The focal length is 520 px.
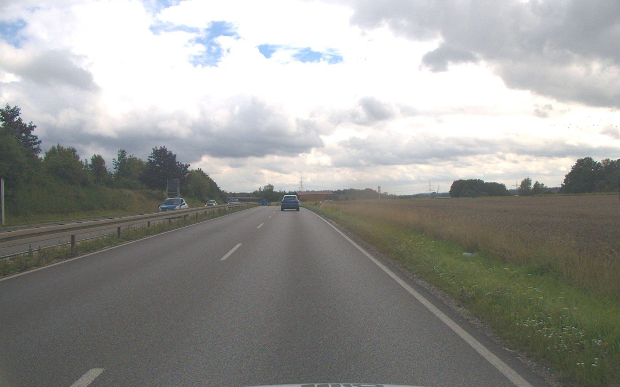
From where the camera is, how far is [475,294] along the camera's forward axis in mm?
7592

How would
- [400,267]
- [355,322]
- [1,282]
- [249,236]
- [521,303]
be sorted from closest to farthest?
[355,322], [521,303], [1,282], [400,267], [249,236]

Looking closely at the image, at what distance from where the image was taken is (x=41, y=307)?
7276mm

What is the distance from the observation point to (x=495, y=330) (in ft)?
19.7

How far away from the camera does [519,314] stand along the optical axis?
20.7 feet

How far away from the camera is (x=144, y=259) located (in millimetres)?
12725

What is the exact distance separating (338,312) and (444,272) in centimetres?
351

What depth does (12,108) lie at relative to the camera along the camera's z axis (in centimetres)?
5563

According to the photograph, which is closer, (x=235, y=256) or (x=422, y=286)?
(x=422, y=286)

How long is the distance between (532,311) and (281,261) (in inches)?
265

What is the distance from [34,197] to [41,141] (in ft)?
22.3

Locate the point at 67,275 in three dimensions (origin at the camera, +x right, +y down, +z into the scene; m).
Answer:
(-4.82, 1.59, 10.18)

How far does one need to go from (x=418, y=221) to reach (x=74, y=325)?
19103 millimetres

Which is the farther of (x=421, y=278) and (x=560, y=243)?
(x=560, y=243)

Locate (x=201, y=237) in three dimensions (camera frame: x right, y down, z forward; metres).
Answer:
(-4.14, 1.63, 19.05)

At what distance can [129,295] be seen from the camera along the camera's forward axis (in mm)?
8016

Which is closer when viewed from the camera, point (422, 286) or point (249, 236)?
point (422, 286)

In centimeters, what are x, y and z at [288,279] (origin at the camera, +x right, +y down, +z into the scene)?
(-47, 154, 940)

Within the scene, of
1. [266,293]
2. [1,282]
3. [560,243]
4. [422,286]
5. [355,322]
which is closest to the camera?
[355,322]

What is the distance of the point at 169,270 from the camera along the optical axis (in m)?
10.7

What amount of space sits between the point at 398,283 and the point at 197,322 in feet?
13.0

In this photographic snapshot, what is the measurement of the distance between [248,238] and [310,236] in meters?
2.37

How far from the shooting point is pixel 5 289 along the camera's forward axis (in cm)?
869
